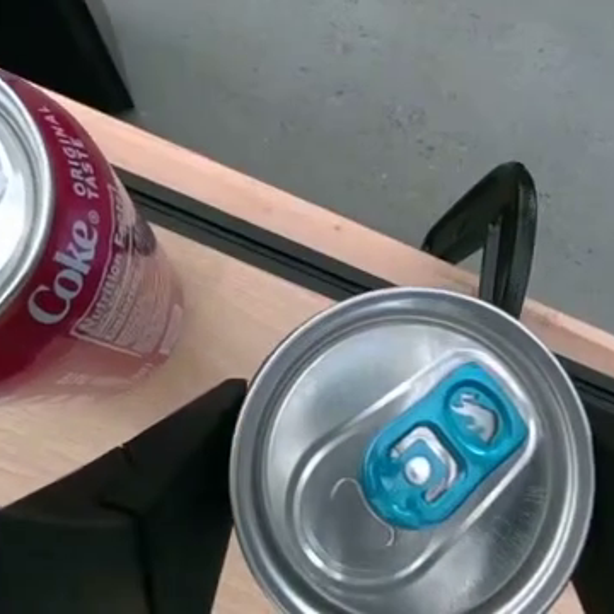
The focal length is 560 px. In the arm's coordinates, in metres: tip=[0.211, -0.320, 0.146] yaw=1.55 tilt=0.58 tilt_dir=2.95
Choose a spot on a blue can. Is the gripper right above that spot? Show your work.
Blue can: pixel (415, 459)
Where the gripper would land: (390, 404)
Offset right in the picture ≈ -0.004 m
Offset up in the picture ≈ -0.009 m
Picture right, in the arm's axes = (cos(yaw), sin(yaw)) = (cos(1.55), sin(1.55)) = (0.021, 1.000)
Picture up, in the arm's axes = (-sin(yaw), cos(yaw)) = (-1.000, 0.021)
Move = offset right × picture right + offset up × picture up = -0.004 × (0.021, 1.000) + (-0.009) × (-1.000, 0.021) = (0.009, -0.004) m
New position = tip + move = (0.211, -0.320) + (0.009, -0.004) = (0.220, -0.324) m
Distance to move = √(0.009² + (-0.004)²) = 0.010 m
Lined up (within 0.02 m)? 0.010 < 0.02, so yes
